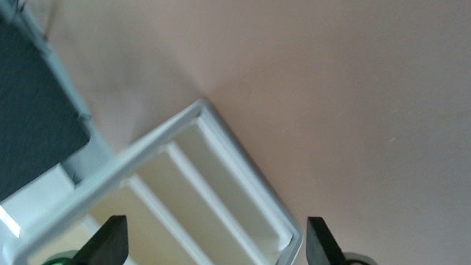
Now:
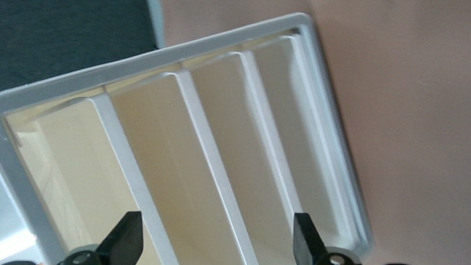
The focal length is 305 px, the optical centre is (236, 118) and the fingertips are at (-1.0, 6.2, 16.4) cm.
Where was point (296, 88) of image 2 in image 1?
[212, 150]
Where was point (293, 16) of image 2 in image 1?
[194, 104]
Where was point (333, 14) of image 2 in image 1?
[218, 96]
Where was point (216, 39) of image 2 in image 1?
[149, 146]
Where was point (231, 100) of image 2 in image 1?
[172, 178]
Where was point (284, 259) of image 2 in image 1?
out of view
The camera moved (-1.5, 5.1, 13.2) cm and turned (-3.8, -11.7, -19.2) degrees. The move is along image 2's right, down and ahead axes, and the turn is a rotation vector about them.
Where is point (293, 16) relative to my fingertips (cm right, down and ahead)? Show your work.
Same point in image 1: (194, 104)
Lens distortion: small
Without the rotation = (194, 104) rotated by (3.8, 11.7, 19.2) degrees = (266, 81)
Shift in y = 81 - 16 = 65 px
Pixels from centre = 81 - 118 = -37 px
Depth = (focal length * move down - pixels from centre * move ahead) / shift = (305 * 5.1 - (-37) * 13.2) / 65 = (1555.5 - (-488.4)) / 65 = 2043.9 / 65 = 31.4 cm
Right of the camera ~ 5.9 cm
Down from the camera ~ -10.7 cm
From the fingertips = (right, down, depth) - fingertips = (5.9, -10.7, 31.4) - (-1.0, 6.2, 16.4) = (6.9, -16.9, 15.0) cm
Is that point where the fingertips would close? no
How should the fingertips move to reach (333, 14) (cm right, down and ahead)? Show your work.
Same point in image 1: (218, 96)
Lens distortion: small
Without the rotation = (218, 96) rotated by (3.8, 11.7, 19.2) degrees = (291, 81)
Shift in y = 81 - 14 = 67 px
Pixels from centre = 81 - 118 = -37 px
Depth = (focal length * move down - pixels from centre * move ahead) / shift = (305 * 5.1 - (-37) * 13.2) / 67 = (1555.5 - (-488.4)) / 67 = 2043.9 / 67 = 30.5 cm
Right of the camera = (x - centre x) * depth / focal length = (333 - 236) * 30.5 / 305 = 9.7 cm
Down from the camera = (y - centre y) * depth / focal length = (14 - 118) * 30.5 / 305 = -10.4 cm
From the fingertips = (right, down, depth) - fingertips = (9.7, -10.4, 30.5) - (-1.0, 6.2, 16.4) = (10.7, -16.6, 14.1) cm
Is that point where the fingertips would close? no
